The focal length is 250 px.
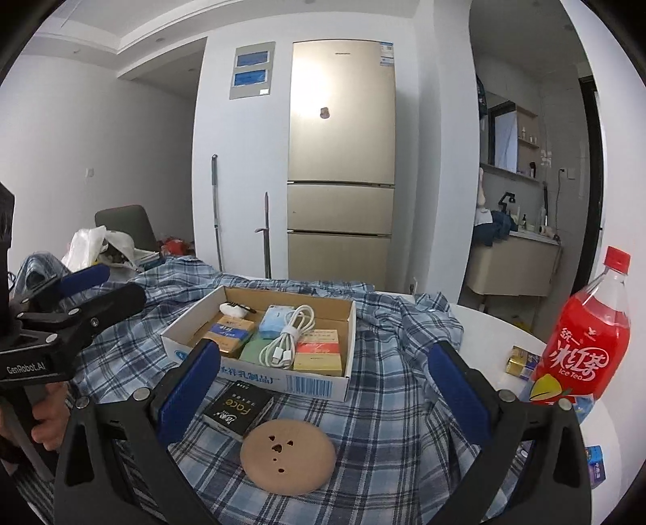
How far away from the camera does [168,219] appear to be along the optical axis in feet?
9.706

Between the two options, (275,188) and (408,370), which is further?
(275,188)

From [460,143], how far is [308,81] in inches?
33.75

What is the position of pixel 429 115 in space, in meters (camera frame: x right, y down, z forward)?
(0.663, -0.948, 1.209)

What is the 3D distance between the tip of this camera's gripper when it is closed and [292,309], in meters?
0.266

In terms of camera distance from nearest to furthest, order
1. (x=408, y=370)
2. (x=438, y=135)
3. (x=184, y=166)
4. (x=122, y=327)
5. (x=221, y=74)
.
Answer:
(x=408, y=370) → (x=122, y=327) → (x=438, y=135) → (x=221, y=74) → (x=184, y=166)

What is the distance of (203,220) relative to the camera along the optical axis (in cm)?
181.4

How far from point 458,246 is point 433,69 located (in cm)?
110.0

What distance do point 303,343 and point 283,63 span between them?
193.5 cm

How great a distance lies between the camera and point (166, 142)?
2590mm

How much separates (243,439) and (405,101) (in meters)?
1.940

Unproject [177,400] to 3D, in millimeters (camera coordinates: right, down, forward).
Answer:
(-48, 44, 64)

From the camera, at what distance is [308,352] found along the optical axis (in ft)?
0.974

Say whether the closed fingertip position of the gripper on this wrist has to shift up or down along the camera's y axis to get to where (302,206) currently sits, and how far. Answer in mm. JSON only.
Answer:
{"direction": "up", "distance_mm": 350}

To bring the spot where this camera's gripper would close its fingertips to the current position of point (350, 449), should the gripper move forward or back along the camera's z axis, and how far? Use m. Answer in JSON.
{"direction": "forward", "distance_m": 0.060}

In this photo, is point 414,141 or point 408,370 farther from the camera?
point 414,141

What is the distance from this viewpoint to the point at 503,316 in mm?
1756

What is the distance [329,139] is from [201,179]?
117.1 cm

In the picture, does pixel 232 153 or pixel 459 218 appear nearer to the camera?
pixel 459 218

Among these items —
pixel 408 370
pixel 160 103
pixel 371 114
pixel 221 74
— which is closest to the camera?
pixel 408 370

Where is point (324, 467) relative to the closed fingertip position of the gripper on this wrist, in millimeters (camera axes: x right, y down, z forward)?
(1, 125, 27)

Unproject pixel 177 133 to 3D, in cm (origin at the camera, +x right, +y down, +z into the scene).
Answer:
(-207.8, -196.4, 272.5)

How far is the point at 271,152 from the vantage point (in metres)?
1.593

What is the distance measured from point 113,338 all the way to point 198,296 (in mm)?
202

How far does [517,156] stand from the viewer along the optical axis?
1357 millimetres

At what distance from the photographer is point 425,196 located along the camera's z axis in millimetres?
1399

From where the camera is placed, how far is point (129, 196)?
223.6 cm
